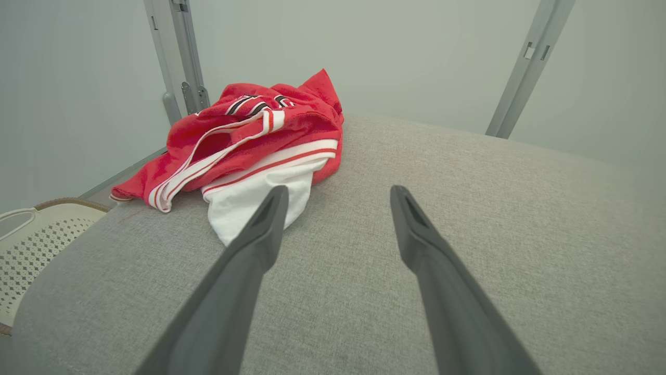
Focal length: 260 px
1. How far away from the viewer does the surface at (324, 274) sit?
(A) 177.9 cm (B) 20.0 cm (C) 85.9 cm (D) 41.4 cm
B
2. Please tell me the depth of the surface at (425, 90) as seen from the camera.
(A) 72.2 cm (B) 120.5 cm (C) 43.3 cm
A
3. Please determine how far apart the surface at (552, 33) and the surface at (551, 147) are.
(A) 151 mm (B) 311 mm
B
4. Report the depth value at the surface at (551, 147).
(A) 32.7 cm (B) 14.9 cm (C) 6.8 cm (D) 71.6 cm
D
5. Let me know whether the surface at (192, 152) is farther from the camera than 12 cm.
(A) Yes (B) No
A
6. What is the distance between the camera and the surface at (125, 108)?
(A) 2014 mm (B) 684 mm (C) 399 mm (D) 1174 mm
B
